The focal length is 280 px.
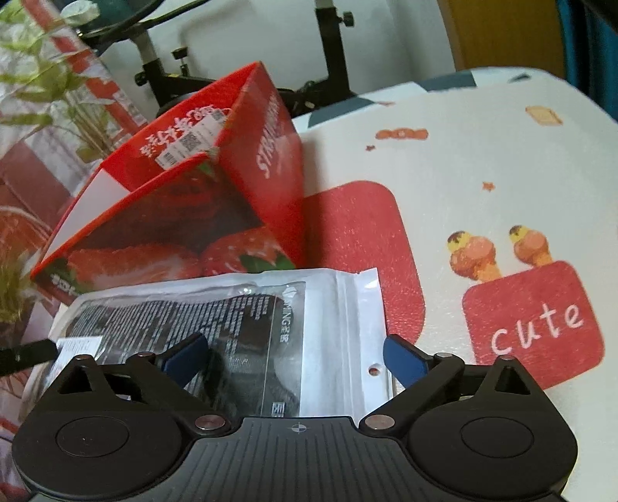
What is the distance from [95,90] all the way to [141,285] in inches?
30.16

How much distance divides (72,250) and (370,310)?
0.241m

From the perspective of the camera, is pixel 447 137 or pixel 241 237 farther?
pixel 447 137

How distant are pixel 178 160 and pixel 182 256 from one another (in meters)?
0.241

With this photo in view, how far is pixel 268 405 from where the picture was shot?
12.3 centimetres

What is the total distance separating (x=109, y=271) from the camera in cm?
21.4

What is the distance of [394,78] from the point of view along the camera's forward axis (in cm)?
94.6

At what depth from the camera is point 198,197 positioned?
154 mm

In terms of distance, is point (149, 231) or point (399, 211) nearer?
point (149, 231)

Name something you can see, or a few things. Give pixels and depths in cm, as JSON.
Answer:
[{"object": "white cartoon-print cover", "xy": [483, 155], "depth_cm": 21.5}]

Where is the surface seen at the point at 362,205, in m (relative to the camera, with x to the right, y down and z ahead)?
(0.059, -0.057, 0.246)

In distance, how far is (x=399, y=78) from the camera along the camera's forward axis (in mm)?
942

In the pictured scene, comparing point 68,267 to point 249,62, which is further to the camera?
point 249,62

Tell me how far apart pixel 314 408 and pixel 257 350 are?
4.1 centimetres

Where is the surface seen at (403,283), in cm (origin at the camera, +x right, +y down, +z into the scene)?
(7.4, 0.9, 18.8)

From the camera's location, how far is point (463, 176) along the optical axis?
0.213m

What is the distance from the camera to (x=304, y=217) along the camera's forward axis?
269 millimetres

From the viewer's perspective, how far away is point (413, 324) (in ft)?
0.553
